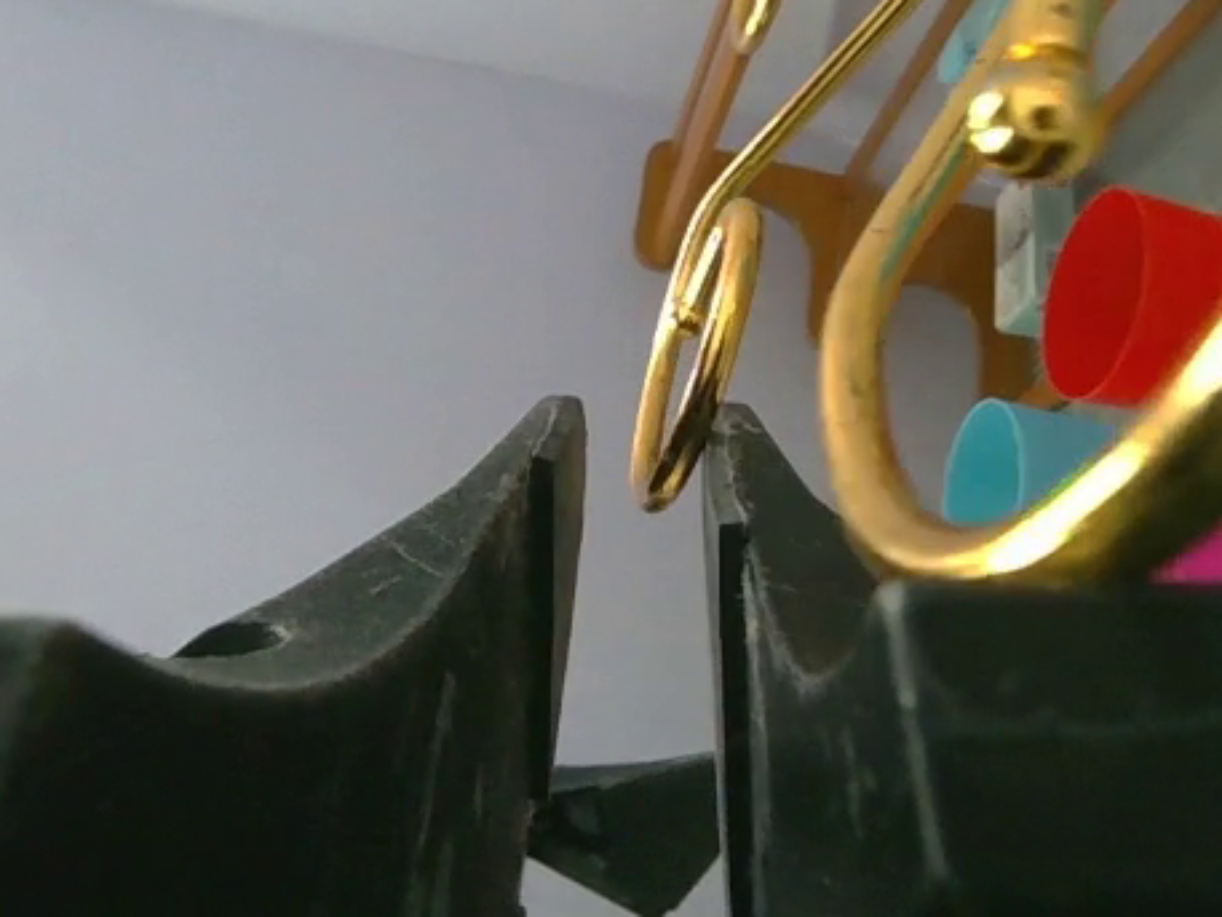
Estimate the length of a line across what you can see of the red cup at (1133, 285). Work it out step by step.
Real size ≈ 8.7 cm
Edge pixels: (1061, 391), (1186, 208)
Size in the image = √((1186 − 1061)² + (391 − 208)²) = 222 px
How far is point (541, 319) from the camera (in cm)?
88.6
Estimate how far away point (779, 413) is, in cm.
89.8
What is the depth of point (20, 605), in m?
0.757
